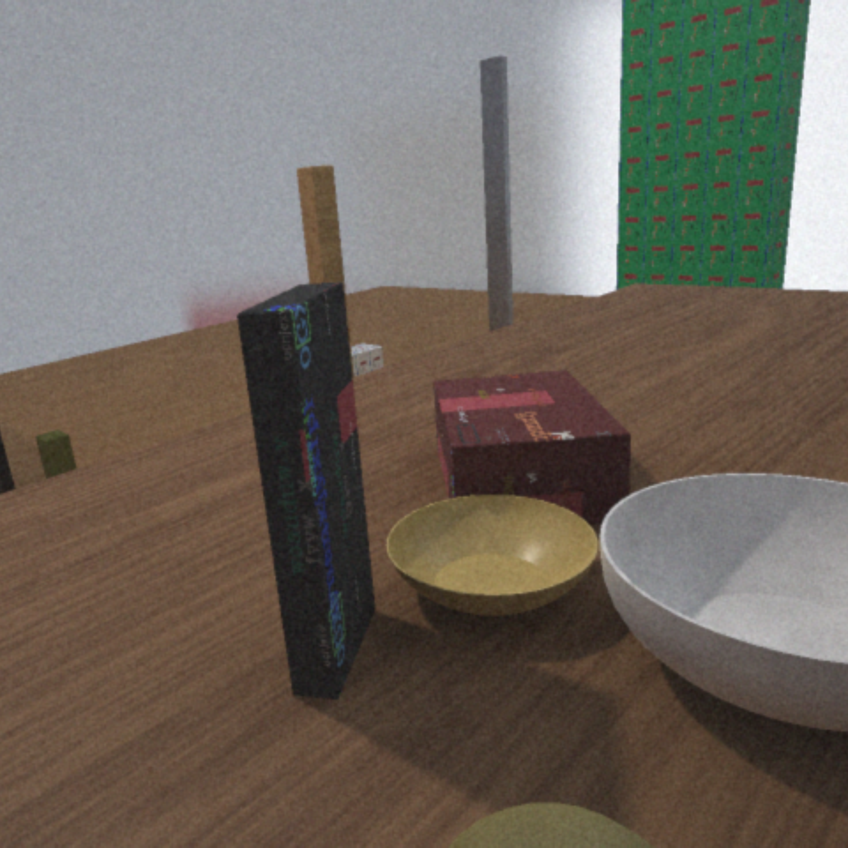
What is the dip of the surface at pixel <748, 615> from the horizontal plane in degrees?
0
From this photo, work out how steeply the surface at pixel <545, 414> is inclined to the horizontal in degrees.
0
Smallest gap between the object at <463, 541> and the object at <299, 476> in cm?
1
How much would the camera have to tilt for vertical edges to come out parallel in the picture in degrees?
19
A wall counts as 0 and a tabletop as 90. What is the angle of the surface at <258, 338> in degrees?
0
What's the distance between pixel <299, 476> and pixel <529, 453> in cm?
18
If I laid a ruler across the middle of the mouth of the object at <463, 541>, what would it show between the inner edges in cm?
10
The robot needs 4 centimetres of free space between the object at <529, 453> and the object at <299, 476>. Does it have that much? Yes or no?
yes
